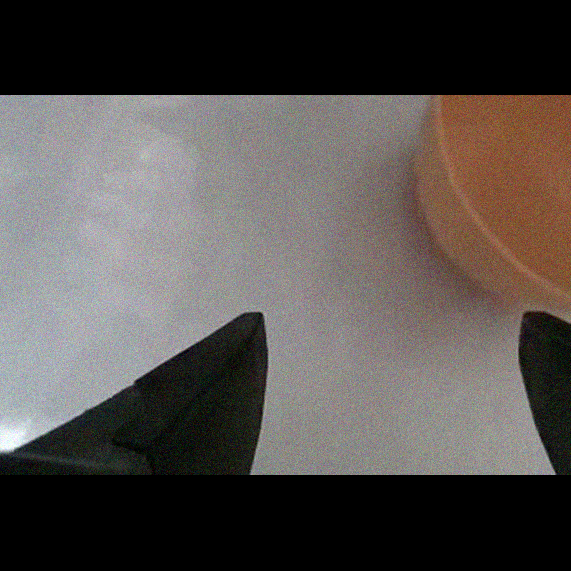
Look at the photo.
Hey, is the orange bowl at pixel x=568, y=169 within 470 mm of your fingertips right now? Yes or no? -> yes
